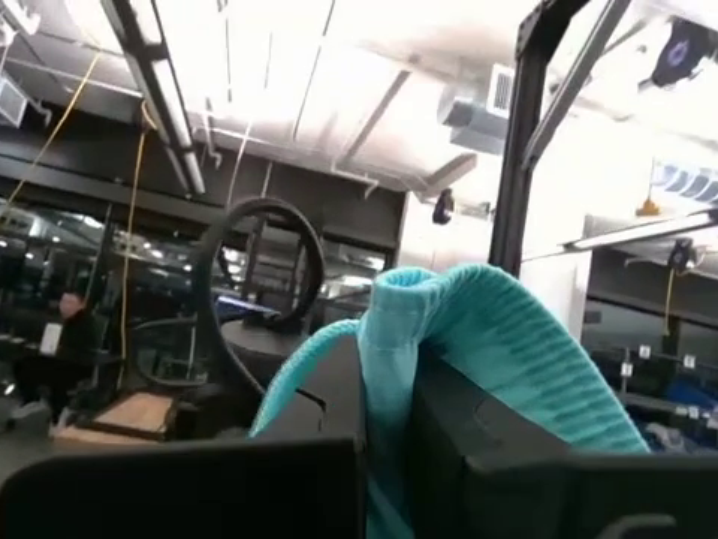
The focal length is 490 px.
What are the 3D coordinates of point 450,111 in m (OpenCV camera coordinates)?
(0.491, -0.844, 2.617)

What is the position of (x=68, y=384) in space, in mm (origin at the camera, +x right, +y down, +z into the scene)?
(-2373, 934, 3845)

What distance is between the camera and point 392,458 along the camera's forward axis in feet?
0.28

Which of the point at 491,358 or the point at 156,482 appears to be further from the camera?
the point at 491,358

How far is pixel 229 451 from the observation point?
0.04 meters

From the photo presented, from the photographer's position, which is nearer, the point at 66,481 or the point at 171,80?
the point at 66,481

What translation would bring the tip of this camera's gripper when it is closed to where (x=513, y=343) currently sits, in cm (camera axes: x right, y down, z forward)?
(2.7, -0.4, -0.4)

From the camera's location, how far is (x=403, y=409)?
84 millimetres

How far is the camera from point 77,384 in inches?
151.72

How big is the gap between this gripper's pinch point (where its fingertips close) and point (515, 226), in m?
0.58

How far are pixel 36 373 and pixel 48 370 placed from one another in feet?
0.31

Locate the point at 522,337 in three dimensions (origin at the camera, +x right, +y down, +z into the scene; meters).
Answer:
(0.035, 0.015, 0.105)

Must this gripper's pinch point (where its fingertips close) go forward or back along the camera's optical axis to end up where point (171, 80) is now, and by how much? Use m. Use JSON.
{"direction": "forward", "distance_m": 2.182}

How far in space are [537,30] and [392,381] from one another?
71.4 cm

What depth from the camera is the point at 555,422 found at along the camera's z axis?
0.10 meters

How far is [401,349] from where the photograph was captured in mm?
84

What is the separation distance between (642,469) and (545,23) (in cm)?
74.2

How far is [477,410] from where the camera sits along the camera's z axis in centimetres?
7.0

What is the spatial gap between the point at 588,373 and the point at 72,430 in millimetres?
2012

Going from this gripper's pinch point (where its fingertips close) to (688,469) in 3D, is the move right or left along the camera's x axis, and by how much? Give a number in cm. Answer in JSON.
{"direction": "right", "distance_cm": 1.8}

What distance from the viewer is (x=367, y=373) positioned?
3.32 inches

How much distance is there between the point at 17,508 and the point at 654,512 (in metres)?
0.05

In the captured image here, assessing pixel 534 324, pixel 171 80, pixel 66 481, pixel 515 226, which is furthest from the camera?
pixel 171 80

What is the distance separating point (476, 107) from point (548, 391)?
2.65m

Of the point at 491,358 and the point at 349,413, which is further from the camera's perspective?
the point at 491,358

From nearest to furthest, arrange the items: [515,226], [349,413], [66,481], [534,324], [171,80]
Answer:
[66,481] → [349,413] → [534,324] → [515,226] → [171,80]

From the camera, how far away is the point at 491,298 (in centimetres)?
10.3
